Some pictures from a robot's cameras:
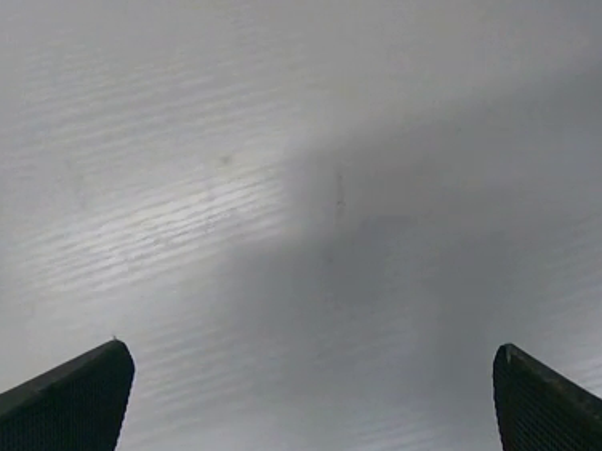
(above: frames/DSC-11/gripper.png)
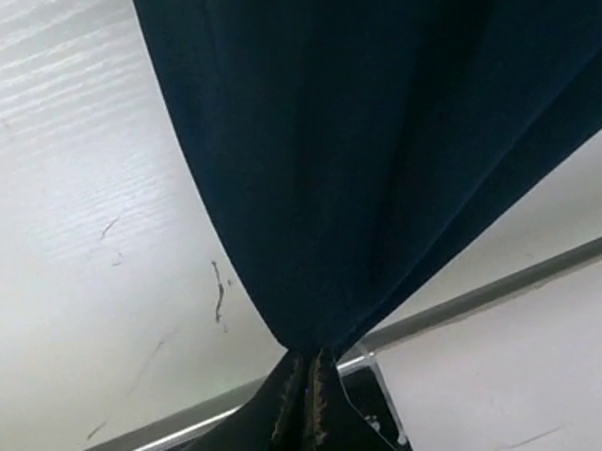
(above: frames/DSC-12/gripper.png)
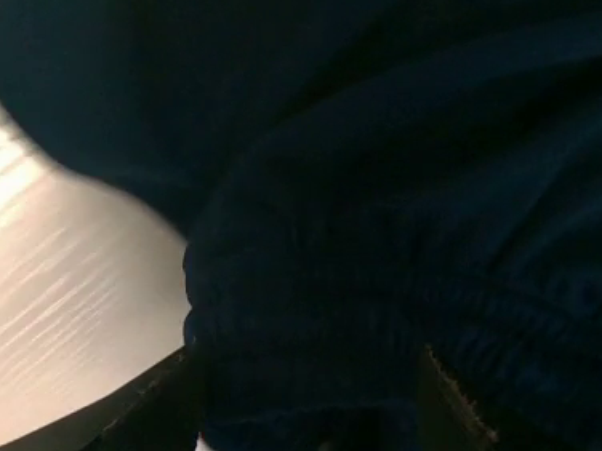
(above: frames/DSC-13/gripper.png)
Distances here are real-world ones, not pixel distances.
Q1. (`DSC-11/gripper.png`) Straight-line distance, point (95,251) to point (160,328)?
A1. ~4.2 centimeters

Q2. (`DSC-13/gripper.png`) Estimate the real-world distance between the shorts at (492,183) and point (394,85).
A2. ~3.7 centimeters

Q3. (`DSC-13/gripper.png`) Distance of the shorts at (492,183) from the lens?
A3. ~16.3 centimeters

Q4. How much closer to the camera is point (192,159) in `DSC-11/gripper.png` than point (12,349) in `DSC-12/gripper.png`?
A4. 7.7 centimeters

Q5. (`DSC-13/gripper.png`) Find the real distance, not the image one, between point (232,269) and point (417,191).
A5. ~5.0 centimeters

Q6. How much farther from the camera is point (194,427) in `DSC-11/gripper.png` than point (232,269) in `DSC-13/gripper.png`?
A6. 11.3 centimeters

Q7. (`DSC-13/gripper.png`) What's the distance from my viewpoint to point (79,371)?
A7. ~19.1 centimeters

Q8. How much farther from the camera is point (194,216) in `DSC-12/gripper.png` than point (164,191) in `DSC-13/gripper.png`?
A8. 16.2 centimeters

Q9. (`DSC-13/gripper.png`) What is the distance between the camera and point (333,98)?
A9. ~15.3 centimeters

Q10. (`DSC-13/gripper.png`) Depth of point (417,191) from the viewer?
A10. ~16.0 centimeters

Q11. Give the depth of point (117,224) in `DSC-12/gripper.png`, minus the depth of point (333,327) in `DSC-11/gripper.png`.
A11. 5.2 centimeters

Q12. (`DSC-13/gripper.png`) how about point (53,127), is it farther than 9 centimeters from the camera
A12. yes

